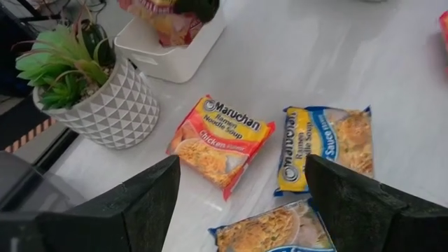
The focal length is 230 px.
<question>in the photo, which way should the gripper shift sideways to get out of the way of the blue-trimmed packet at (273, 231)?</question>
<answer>left</answer>
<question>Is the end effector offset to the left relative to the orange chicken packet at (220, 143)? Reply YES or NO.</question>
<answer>NO</answer>
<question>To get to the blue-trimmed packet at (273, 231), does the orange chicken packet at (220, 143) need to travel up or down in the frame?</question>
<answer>down</answer>
